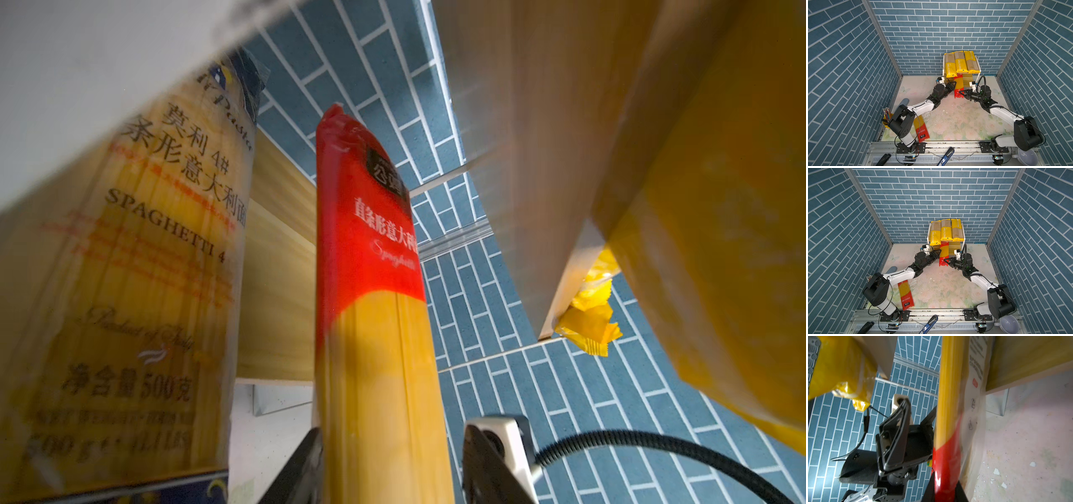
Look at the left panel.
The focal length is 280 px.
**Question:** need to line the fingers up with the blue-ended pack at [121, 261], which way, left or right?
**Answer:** Confirmed: left.

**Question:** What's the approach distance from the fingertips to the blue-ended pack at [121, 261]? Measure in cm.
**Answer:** 2.6 centimetres more.

